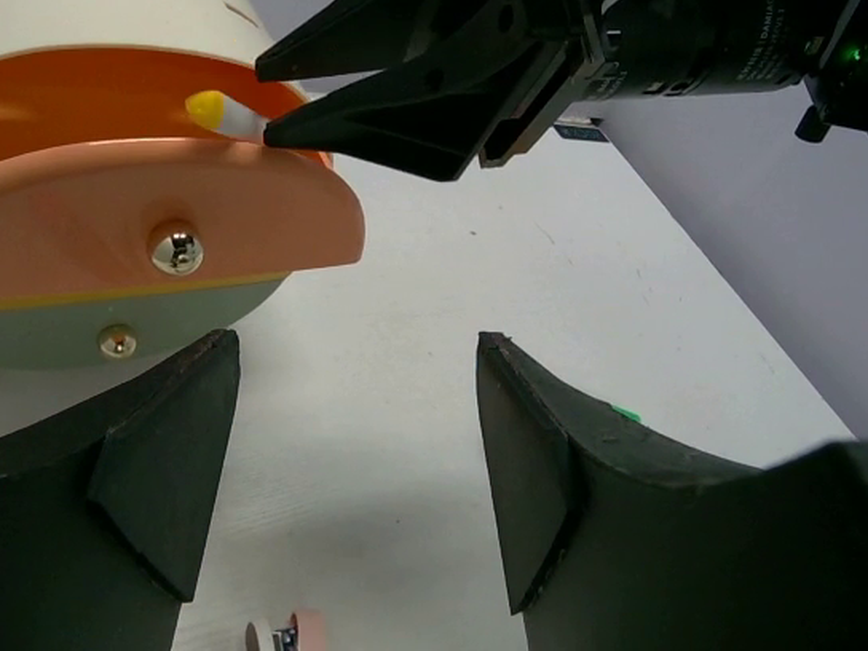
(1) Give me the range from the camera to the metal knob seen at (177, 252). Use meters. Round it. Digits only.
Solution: 0.25
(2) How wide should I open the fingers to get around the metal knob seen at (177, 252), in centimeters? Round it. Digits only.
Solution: 2
